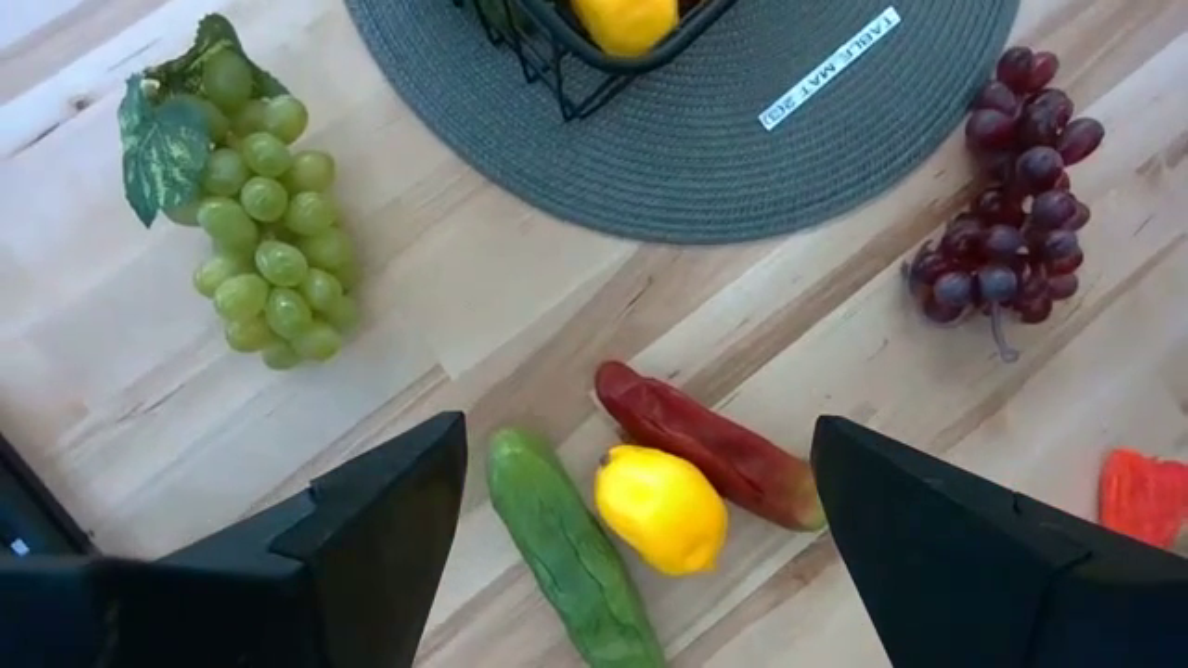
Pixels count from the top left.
Operator: Which way, left or right, should the view swing so the shot moves off the produce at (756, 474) and onto the cucumber?
Robot: left
Operator: If the two objects switched spots, which would shift left in the camera's view, the produce or the cucumber?
Robot: the produce
